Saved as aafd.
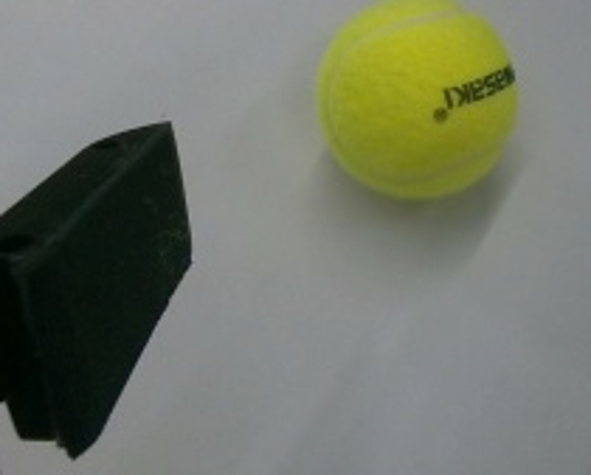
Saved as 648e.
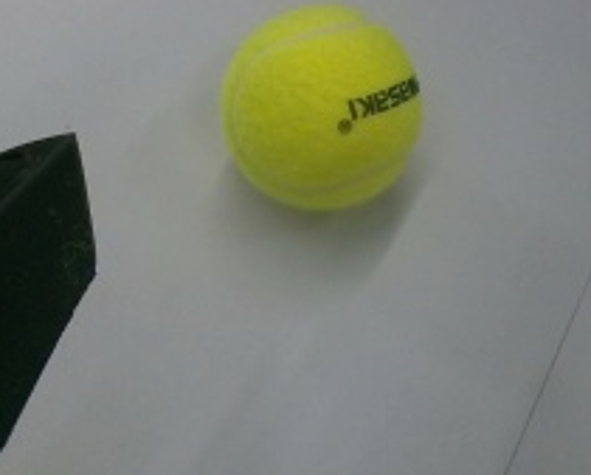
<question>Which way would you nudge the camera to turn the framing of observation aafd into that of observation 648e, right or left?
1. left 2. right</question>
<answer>2</answer>
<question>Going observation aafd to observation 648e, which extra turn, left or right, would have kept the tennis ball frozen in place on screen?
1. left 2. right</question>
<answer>1</answer>
